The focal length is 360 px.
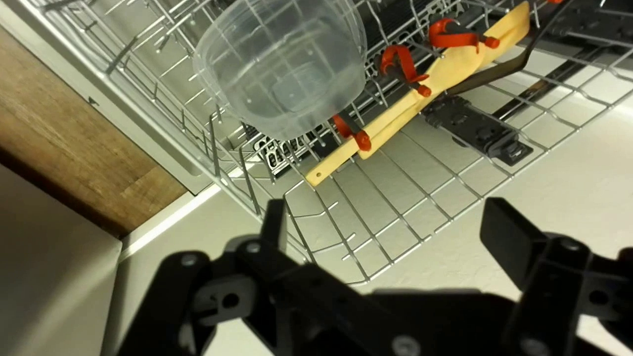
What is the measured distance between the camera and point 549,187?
1.675 ft

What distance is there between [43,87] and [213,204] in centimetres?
47.2

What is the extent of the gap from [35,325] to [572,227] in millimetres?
890

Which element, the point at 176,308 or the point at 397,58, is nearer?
the point at 176,308

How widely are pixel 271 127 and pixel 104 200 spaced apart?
84.0 centimetres

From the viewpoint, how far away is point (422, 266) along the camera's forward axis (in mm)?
530

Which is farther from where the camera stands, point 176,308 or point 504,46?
point 504,46

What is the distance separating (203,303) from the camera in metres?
0.11

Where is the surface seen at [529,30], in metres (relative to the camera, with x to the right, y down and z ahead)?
(0.296, -0.208, 0.509)

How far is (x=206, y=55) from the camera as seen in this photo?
0.36m

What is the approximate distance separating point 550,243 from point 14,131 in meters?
1.10

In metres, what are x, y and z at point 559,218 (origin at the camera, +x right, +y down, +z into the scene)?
(0.317, 0.052, 0.479)

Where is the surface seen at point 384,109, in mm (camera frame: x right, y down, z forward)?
(90, -96, 501)

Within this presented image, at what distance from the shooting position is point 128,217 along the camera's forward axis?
1.07 metres

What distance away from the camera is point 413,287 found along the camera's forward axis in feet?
1.69

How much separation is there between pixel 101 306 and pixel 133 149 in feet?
1.31

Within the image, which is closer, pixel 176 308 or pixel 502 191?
pixel 176 308

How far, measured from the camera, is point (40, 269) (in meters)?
0.75

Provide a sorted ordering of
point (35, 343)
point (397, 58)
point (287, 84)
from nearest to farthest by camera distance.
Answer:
point (287, 84)
point (397, 58)
point (35, 343)

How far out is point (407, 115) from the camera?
516 millimetres

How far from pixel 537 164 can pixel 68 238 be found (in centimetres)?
100.1

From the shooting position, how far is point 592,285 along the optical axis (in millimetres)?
105

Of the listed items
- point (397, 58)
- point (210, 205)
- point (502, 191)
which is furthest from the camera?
point (210, 205)
